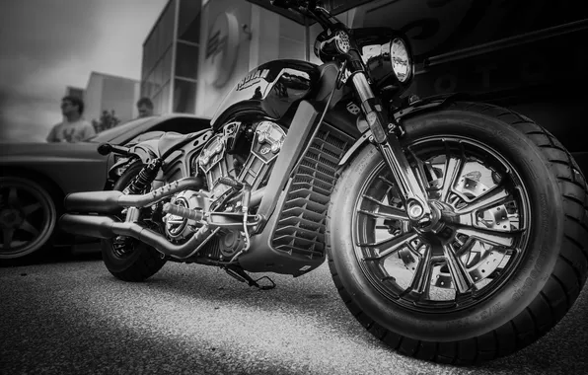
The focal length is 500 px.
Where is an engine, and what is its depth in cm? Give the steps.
Position in the image: (232, 164)
Edge pixels: (180, 242), (263, 120)
Apparent size = sqrt((263 - 180)^2 + (242 - 120)^2) = 148 px
True size: about 57.8 cm
Distance = focal length * true size / apparent size = 500 * 57.8 / 148 = 195.3 cm
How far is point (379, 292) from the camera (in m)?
1.402
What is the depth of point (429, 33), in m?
2.209
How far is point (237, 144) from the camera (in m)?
1.958
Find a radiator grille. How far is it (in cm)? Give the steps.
Position in the image: (311, 195)
Edge pixels: (291, 254), (333, 127)
Apparent size = sqrt((333 - 291)^2 + (254 - 127)^2) = 134 px
True size: about 47.1 cm
Distance = focal length * true size / apparent size = 500 * 47.1 / 134 = 175.7 cm
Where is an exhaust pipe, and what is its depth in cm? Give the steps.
Position in the image: (130, 231)
Edge pixels: (59, 219), (197, 245)
Apparent size = sqrt((197 - 59)^2 + (245 - 219)^2) = 140 px
True size: about 63.5 cm
Distance = focal length * true size / apparent size = 500 * 63.5 / 140 = 226.8 cm
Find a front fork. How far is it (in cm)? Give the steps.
Position in the image: (394, 153)
Edge pixels: (356, 74), (427, 224)
Apparent size = sqrt((427 - 356)^2 + (224 - 74)^2) = 166 px
True size: about 48.4 cm
Distance = focal length * true size / apparent size = 500 * 48.4 / 166 = 145.8 cm
